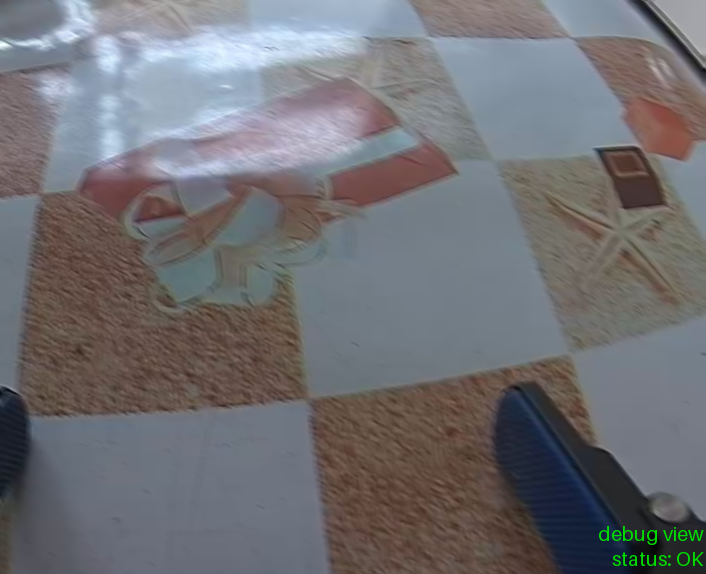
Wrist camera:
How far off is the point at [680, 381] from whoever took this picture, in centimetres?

13.0

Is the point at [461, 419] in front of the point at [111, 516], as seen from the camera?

nope

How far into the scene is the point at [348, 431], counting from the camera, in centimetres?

11.5

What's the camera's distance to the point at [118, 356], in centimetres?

11.6

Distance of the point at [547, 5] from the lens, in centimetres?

21.6

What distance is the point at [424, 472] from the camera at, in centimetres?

11.3

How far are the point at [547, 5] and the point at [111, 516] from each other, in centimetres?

25.0

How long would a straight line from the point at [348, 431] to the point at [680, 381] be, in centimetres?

9.1

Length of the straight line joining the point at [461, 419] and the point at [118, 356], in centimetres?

7.8

